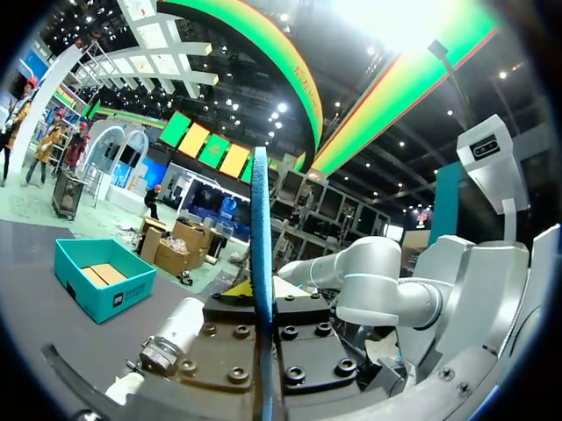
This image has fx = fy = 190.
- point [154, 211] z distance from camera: 14.7 feet
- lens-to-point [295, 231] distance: 7.6 feet
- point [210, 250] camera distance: 13.9 feet
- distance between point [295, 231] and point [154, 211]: 14.0 feet
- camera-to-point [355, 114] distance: 12.6 feet
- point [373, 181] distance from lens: 23.1 feet
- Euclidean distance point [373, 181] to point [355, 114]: 13.4 feet
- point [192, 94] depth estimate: 17.5 feet
